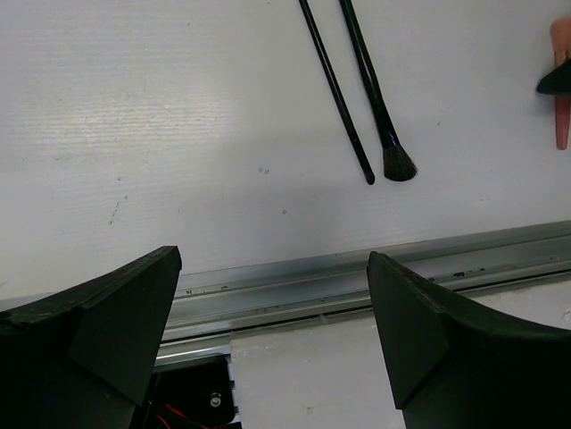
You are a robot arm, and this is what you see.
more distant of the spot at pixel (516, 201) / the black brush at (379, 98): The spot at pixel (516, 201).
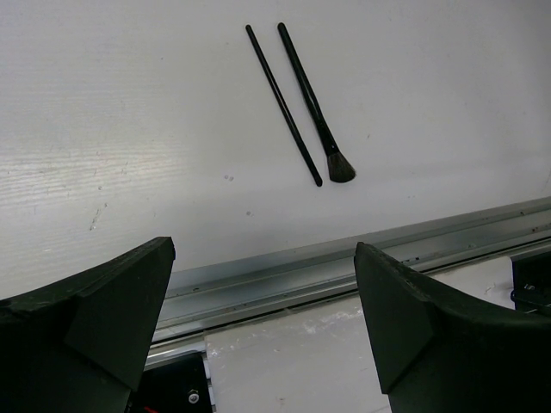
more distant of the spot at pixel (177, 151) / the spot at pixel (416, 120): The spot at pixel (416, 120).
